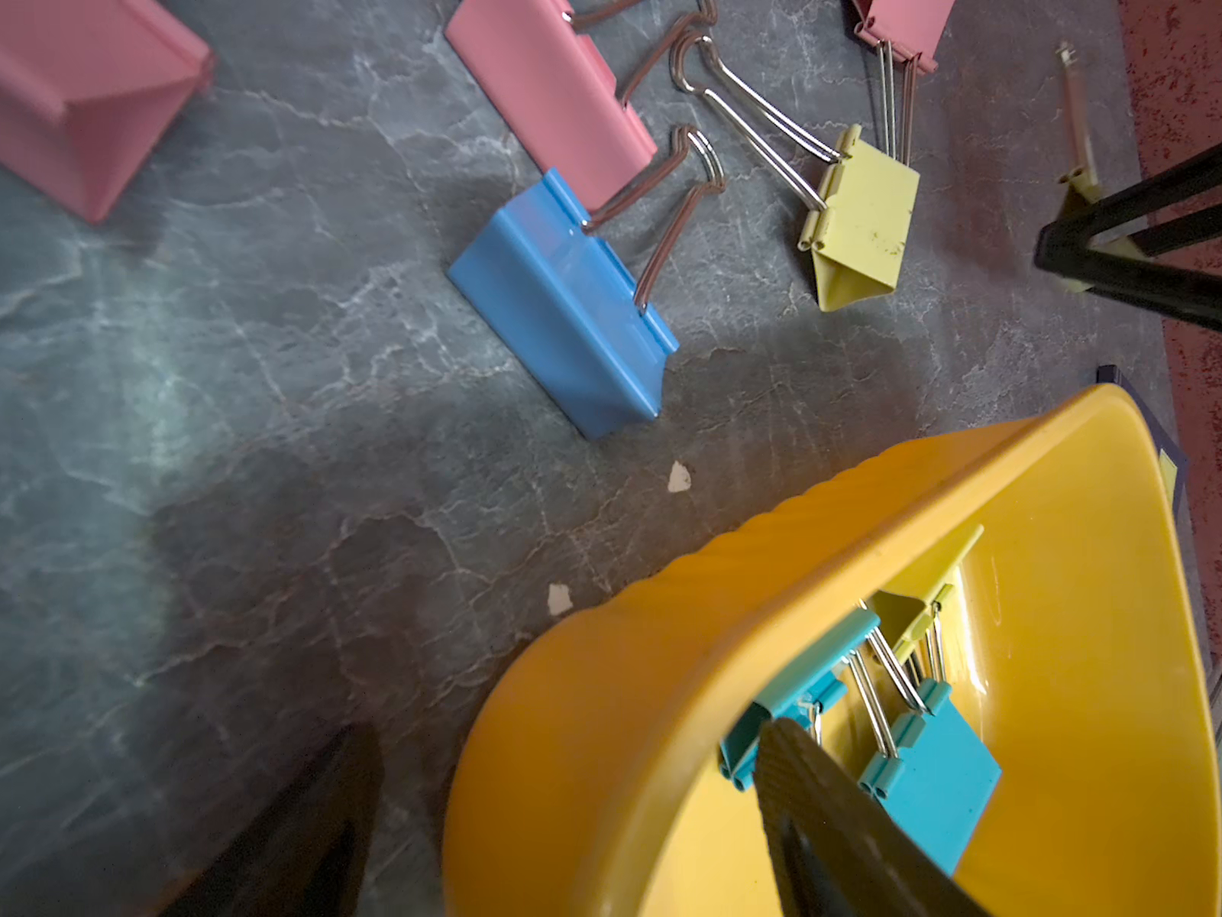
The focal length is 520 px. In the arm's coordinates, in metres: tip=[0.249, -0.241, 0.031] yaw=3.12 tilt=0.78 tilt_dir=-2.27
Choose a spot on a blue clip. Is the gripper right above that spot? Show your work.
Blue clip: pixel (540, 275)
Where the gripper would land: (513, 705)
Error right in the picture ≈ -0.006 m (as if seen from straight overhead; perspective puts the point's pixel right of the landing spot)
Error up in the picture ≈ 0.083 m
Picture right, in the arm's axes = (cos(yaw), sin(yaw)) = (cos(3.12), sin(3.12)) = (-1.000, 0.022)
Picture up, in the arm's axes = (-sin(yaw), cos(yaw)) = (-0.022, -1.000)
Move = error right × picture right + error up × picture up = -0.006 × (-1.000, 0.022) + 0.083 × (-0.022, -1.000) = (0.004, -0.083) m
Goal = tip + move = (0.249, -0.241) + (0.004, -0.083) = (0.253, -0.324) m
Distance to move = √(0.004² + (-0.083)²) = 0.083 m
Lined up (within 0.02 m)? 0.083 ≥ 0.02, so no
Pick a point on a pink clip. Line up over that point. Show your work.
Pink clip: pixel (62, 84)
Where the gripper would land: (513, 705)
Error right in the picture ≈ -0.075 m
Error up in the picture ≈ 0.091 m
Picture right, in the arm's axes = (cos(yaw), sin(yaw)) = (cos(3.12), sin(3.12)) = (-1.000, 0.022)
Picture up, in the arm's axes = (-sin(yaw), cos(yaw)) = (-0.022, -1.000)
Move = error right × picture right + error up × picture up = -0.075 × (-1.000, 0.022) + 0.091 × (-0.022, -1.000) = (0.073, -0.093) m
Goal = tip + move = (0.249, -0.241) + (0.073, -0.093) = (0.322, -0.334) m
Distance to move = √(0.073² + (-0.093)²) = 0.118 m
Lined up before moving (within 0.02 m)? 0.118 ≥ 0.02, so no
